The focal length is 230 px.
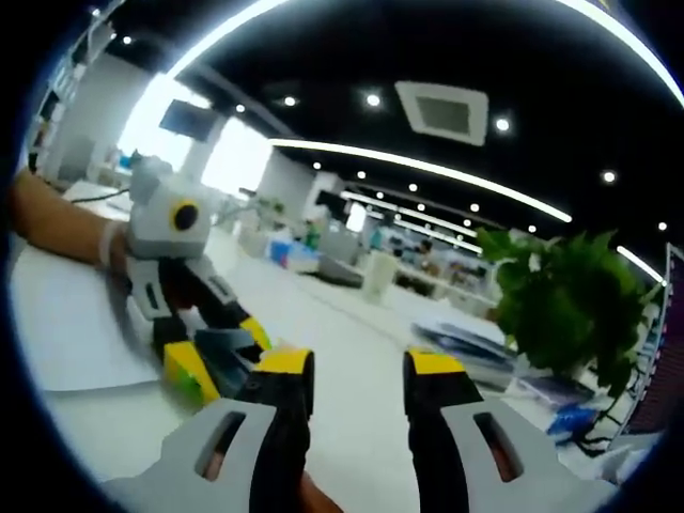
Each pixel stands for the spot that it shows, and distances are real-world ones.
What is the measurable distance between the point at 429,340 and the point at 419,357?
1.150ft

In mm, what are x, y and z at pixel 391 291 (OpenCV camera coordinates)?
(142, 162, 847)

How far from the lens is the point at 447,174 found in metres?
3.641

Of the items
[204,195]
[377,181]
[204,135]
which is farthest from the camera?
[377,181]

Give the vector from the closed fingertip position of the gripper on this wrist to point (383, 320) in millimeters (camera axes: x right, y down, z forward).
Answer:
(48, 92, 324)

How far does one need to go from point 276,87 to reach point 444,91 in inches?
108.53

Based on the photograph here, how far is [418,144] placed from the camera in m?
3.456

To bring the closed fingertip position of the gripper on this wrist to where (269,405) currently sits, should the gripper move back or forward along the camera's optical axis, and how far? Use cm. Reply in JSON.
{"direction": "back", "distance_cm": 7.2}

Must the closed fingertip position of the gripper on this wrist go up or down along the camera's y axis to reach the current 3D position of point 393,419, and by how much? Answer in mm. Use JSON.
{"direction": "down", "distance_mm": 95}

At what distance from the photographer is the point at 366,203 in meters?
5.452

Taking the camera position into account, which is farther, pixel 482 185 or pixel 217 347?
pixel 482 185

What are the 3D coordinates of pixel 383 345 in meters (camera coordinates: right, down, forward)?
(0.044, 0.147, 0.321)

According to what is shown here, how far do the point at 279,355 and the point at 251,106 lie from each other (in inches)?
184.04

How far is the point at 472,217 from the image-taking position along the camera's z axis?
4970 millimetres

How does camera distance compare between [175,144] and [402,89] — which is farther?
[175,144]

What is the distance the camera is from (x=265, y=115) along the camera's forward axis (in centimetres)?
370.4

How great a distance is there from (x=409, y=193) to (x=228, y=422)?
5.595m

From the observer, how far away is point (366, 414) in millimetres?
156

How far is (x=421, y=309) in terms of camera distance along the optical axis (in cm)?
68.5

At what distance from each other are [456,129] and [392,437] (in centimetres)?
288.6

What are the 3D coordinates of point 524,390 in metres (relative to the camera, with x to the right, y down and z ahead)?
(0.186, 0.155, 0.158)

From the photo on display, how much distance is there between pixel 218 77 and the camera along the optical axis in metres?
2.514

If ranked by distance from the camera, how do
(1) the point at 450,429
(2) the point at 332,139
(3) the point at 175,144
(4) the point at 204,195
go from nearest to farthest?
(1) the point at 450,429 < (4) the point at 204,195 < (3) the point at 175,144 < (2) the point at 332,139

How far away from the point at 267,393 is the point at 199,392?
70mm

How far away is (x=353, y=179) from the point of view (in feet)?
18.895

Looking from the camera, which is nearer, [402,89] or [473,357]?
[473,357]

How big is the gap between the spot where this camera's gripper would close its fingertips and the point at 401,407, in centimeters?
11.5
